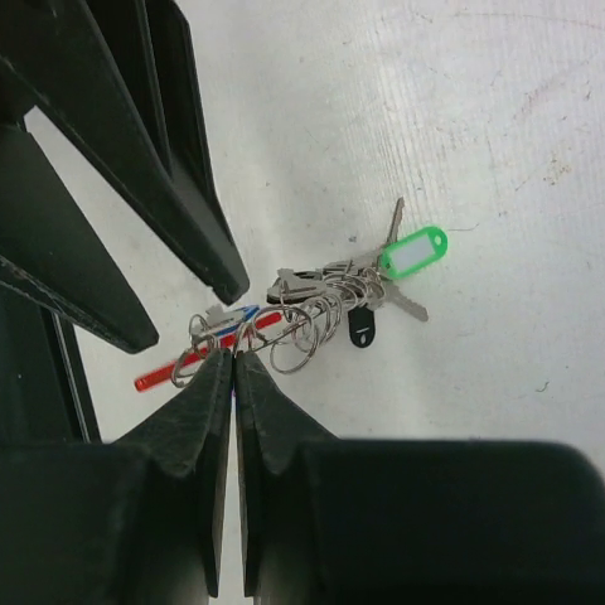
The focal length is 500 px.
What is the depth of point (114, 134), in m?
0.096
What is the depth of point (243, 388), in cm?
11.1
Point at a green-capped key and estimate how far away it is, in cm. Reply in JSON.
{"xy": [417, 251], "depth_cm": 31.8}
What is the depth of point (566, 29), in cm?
29.1
